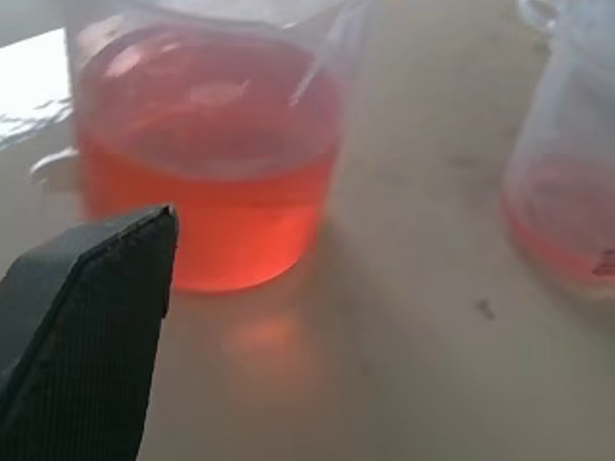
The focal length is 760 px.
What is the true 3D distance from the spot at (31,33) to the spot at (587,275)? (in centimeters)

roughly 24.1 cm

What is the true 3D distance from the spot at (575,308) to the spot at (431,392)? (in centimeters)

roughly 6.8 cm

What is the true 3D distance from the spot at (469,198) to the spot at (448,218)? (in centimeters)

roughly 1.5 cm

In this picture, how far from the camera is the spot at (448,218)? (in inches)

Somewhere near 11.1 in.

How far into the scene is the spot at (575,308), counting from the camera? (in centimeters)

Around 25.9 cm.

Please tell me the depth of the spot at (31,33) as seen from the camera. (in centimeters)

The camera is 32.3 cm from the spot at (31,33).

